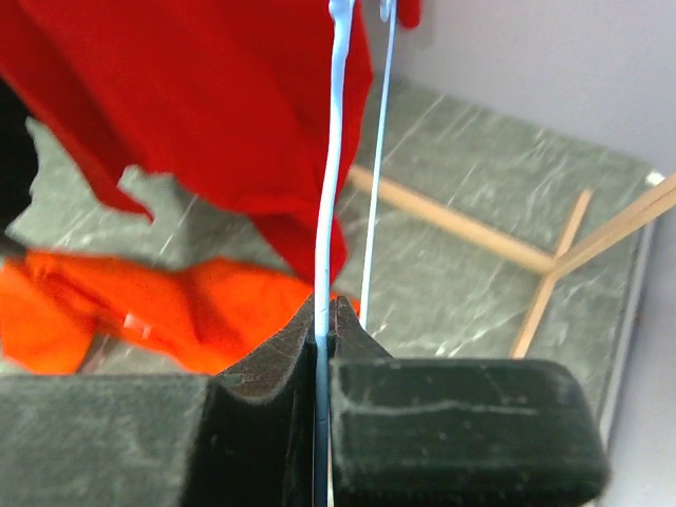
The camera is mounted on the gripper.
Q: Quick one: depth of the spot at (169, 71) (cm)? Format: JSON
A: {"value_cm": 34.7}
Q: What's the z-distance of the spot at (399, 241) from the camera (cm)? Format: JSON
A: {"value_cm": 58.0}
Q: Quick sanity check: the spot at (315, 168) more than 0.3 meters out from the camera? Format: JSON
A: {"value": true}
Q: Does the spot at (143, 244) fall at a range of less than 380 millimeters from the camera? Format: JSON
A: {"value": false}
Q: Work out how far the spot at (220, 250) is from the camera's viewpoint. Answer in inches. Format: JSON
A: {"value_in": 22.9}
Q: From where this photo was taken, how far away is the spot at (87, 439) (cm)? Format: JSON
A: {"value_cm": 3.3}
